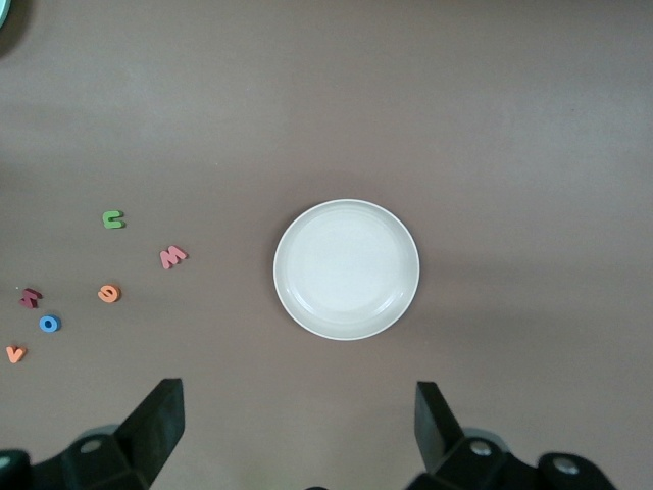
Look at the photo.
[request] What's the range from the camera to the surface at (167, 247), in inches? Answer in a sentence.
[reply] The estimated depth of the surface at (167, 247) from the camera is 21.7 inches.
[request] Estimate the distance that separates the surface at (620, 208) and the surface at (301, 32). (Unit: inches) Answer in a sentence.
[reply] Between the surface at (620, 208) and the surface at (301, 32), the distance is 19.6 inches.
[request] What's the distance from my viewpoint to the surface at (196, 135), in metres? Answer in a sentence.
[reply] In camera coordinates, the surface at (196, 135) has a depth of 0.521 metres.
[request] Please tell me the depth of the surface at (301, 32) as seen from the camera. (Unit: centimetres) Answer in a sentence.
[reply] The depth of the surface at (301, 32) is 49.8 centimetres.
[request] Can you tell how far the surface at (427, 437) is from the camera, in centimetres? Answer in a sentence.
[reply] The surface at (427, 437) is at a depth of 13.0 centimetres.
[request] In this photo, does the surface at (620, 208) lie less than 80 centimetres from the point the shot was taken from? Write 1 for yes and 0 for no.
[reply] 1
